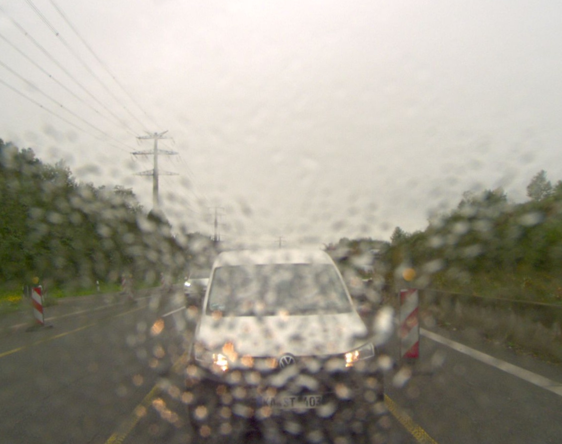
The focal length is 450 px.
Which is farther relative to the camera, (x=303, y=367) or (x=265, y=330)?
(x=265, y=330)

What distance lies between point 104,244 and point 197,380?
4919cm

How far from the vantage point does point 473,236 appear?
249 ft

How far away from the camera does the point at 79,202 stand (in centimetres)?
5601

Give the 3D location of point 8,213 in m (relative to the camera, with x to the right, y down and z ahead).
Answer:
(-24.87, -0.75, 39.72)

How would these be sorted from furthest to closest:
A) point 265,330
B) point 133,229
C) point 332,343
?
point 133,229 > point 265,330 > point 332,343

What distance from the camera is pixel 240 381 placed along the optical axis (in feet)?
11.5

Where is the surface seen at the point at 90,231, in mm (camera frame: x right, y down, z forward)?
(-22374, 1214, 51495)

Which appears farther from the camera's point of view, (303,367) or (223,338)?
(223,338)

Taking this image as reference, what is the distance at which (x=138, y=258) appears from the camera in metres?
56.0

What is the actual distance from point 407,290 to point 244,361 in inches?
506

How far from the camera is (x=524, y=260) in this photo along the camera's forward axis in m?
60.4

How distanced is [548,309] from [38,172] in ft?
211

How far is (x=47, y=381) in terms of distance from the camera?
21.6 feet

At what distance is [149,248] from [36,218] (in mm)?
26741

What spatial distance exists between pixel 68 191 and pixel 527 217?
62729 mm

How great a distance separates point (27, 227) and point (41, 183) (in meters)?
25.4

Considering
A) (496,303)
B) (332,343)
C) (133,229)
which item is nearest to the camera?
(332,343)

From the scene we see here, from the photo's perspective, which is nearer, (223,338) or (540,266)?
(223,338)

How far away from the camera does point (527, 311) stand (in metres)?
8.24

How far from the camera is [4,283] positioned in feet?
102

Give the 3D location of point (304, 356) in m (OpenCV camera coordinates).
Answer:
(0.18, 1.14, 3.76)

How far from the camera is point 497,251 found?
214 ft
